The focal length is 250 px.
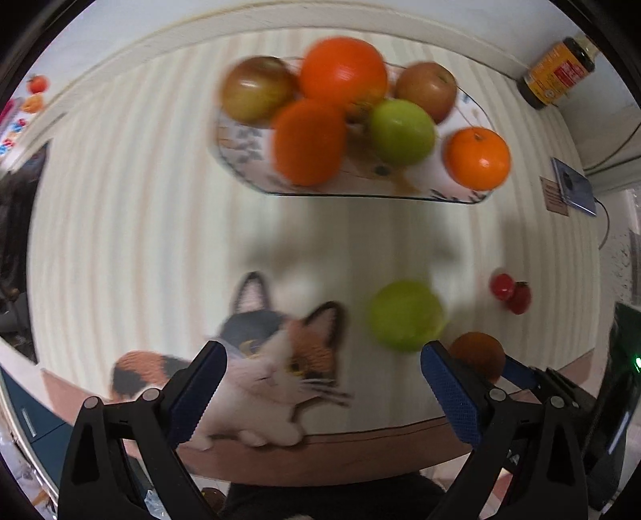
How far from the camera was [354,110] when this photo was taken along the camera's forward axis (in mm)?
152

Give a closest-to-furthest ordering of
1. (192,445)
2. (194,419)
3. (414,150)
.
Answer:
(194,419)
(414,150)
(192,445)

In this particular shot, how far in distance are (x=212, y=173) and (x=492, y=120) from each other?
1.099 ft

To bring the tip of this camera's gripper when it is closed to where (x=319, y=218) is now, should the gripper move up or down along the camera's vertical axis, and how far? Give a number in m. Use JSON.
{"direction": "up", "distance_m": 0.078}

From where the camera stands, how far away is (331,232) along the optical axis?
0.196m

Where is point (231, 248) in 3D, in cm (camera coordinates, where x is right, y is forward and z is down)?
(-7.5, 19.2, -1.9)

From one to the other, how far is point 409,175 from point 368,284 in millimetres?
101

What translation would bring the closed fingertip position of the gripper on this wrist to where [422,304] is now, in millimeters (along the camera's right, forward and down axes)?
(64, 16, -14)

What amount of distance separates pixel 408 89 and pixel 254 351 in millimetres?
254

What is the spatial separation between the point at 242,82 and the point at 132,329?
23.8 centimetres

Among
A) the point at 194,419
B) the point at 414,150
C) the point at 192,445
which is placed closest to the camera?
the point at 194,419

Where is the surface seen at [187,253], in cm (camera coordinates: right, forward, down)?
(-11.7, 19.0, -1.6)

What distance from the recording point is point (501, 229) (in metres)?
0.206

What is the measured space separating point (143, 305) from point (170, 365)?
6.1 cm

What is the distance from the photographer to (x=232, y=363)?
0.189m

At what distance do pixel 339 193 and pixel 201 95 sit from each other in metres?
0.201

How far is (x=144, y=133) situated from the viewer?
189 mm

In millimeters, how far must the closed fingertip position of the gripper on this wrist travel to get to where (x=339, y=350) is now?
72

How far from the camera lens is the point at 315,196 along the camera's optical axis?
197 mm

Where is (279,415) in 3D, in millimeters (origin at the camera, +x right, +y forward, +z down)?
(-38, 189, 127)

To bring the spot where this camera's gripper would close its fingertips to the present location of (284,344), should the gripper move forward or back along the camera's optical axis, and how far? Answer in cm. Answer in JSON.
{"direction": "forward", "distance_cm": 6.1}

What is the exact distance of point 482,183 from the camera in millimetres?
160

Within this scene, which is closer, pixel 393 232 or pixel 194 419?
pixel 194 419

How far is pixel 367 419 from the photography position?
0.193 metres

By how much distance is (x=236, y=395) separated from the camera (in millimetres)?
188

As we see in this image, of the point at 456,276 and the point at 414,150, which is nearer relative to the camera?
the point at 414,150

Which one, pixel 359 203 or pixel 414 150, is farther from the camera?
pixel 359 203
